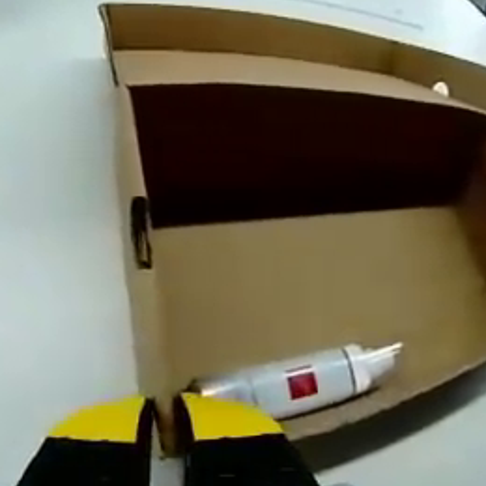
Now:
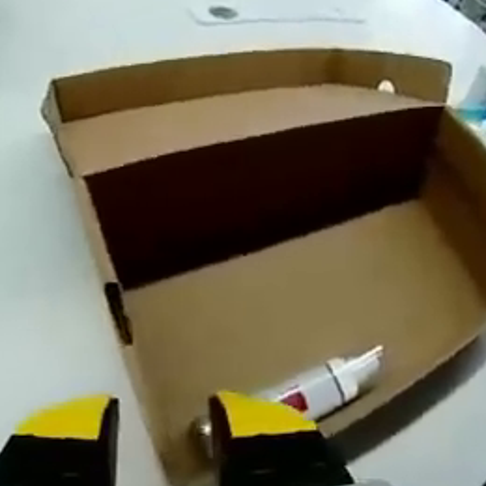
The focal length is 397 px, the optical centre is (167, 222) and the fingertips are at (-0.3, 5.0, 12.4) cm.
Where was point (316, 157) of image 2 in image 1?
[368, 133]
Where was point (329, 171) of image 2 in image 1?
[378, 151]
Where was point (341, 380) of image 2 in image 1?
[355, 369]
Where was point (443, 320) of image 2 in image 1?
[463, 333]
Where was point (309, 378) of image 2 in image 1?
[324, 360]
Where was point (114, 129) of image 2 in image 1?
[165, 61]
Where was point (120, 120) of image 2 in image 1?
[171, 56]
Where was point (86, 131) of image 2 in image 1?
[135, 57]
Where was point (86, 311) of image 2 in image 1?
[105, 244]
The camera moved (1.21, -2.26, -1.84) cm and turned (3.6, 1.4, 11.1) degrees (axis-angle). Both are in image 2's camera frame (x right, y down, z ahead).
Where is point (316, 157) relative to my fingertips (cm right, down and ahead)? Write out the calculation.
Match in image 1: (368, 133)
Lens distortion: too large to triangulate
Depth ≈ 24.5 cm
Right of the camera ≈ 9.8 cm
Down from the camera ≈ -4.2 cm
Offset = (right, down, depth) - fingertips = (9.8, -4.2, 24.5) - (-0.3, 5.0, 12.4) = (10.1, -9.2, 12.1) cm
Between the fingers? no
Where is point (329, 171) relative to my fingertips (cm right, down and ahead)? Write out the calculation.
Match in image 1: (378, 151)
Lens distortion: too large to triangulate
Depth ≈ 26.0 cm
Right of the camera ≈ 11.4 cm
Down from the camera ≈ -3.6 cm
Offset = (right, down, depth) - fingertips = (11.4, -3.6, 26.0) - (-0.3, 5.0, 12.4) = (11.7, -8.6, 13.6) cm
Between the fingers? no
